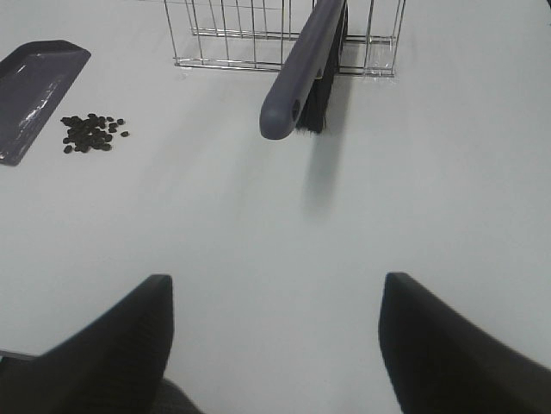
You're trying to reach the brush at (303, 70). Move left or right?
right
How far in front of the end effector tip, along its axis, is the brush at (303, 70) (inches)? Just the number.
10.8
